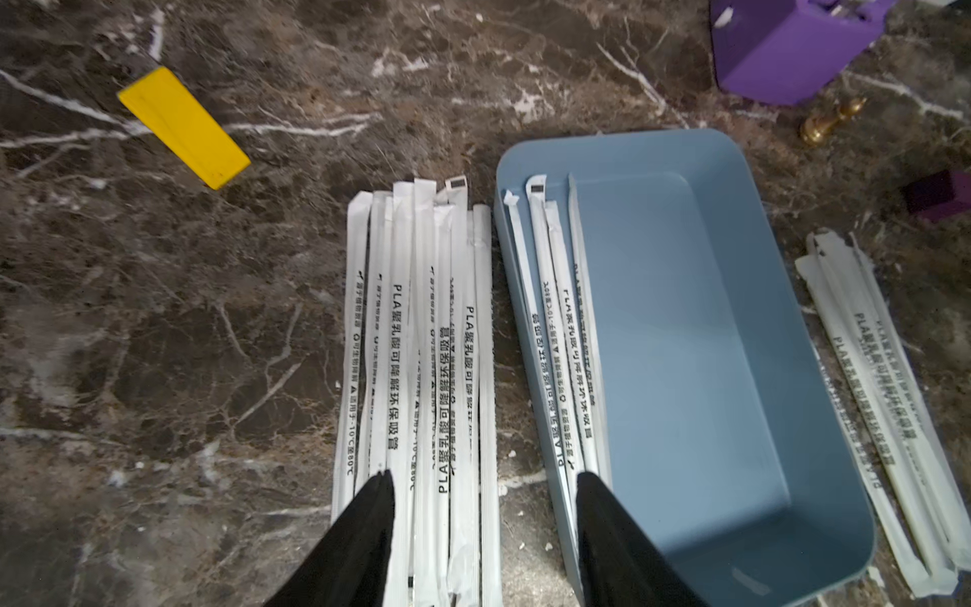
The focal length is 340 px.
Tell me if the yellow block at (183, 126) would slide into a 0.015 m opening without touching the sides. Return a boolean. False
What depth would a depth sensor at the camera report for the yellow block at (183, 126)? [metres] Around 0.200 m
